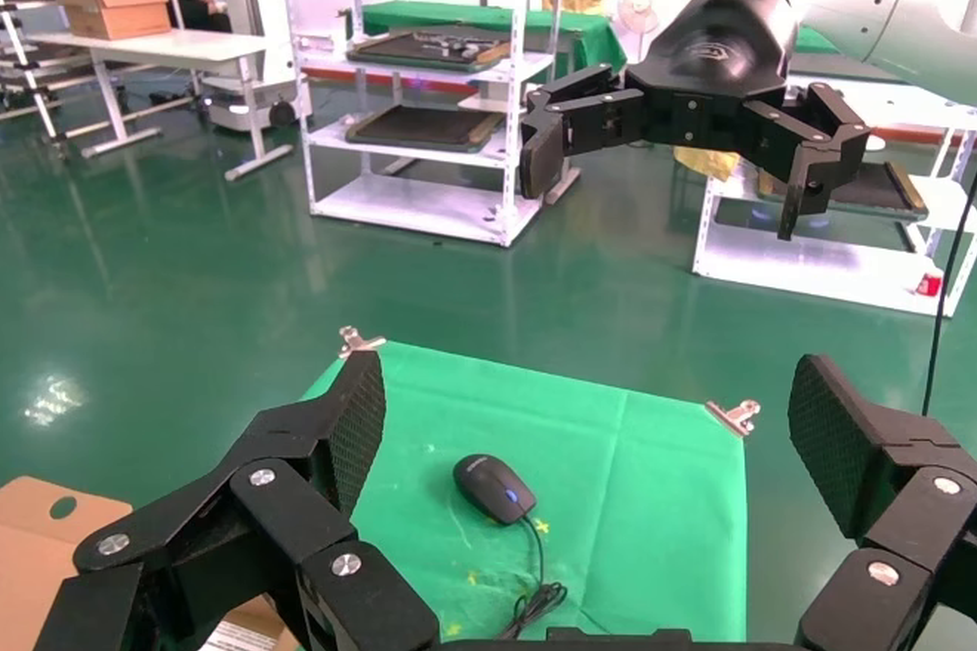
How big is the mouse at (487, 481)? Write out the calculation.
True size: about 9.1 cm
Endpoints: (464, 458), (521, 516)
Size in pixels = sqrt((521 - 464)^2 + (516 - 458)^2) = 81 px
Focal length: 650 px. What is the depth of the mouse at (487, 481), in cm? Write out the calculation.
Depth = focal length * true size / size in pixels = 650 * 9.1 / 81 = 73.0 cm
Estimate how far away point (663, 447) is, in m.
0.803
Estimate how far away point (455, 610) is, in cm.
60.2
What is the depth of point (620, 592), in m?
0.629
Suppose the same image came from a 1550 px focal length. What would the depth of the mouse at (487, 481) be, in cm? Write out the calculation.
Depth = focal length * true size / size in pixels = 1550 * 9.1 / 81 = 174.1 cm
